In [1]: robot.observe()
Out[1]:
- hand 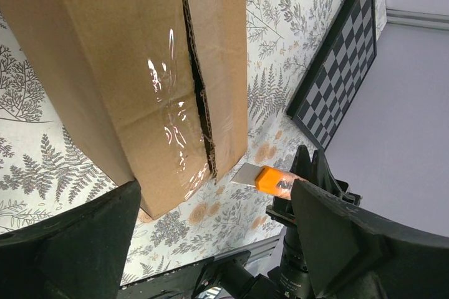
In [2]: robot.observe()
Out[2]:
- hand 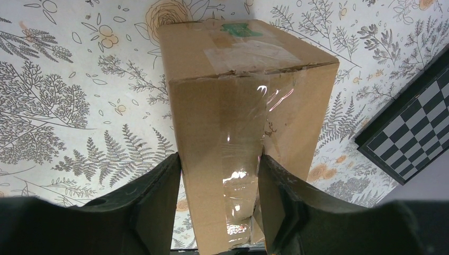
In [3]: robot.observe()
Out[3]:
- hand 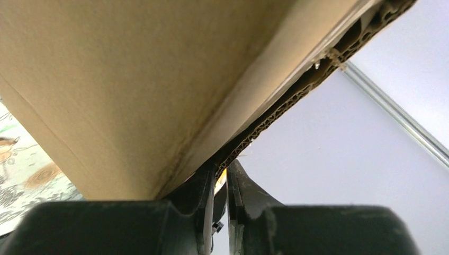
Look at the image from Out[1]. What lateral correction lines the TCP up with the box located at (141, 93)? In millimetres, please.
34 mm to the left
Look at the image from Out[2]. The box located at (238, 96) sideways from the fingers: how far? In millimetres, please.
9 mm to the right
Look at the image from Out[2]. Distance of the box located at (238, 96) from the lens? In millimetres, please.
Roughly 112 mm
